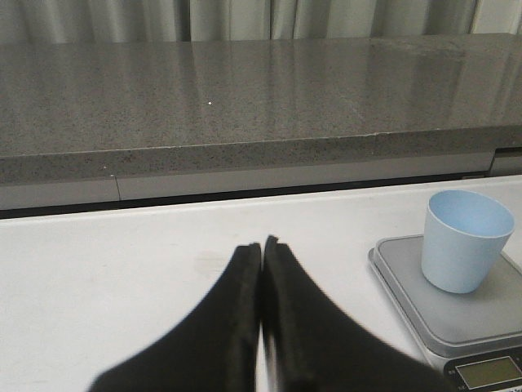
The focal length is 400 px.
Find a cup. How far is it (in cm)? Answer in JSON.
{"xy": [465, 263], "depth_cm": 37.5}
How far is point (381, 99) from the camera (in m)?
0.697
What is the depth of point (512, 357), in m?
0.361
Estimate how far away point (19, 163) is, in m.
0.518
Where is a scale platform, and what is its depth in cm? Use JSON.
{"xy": [452, 326], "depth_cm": 37.2}
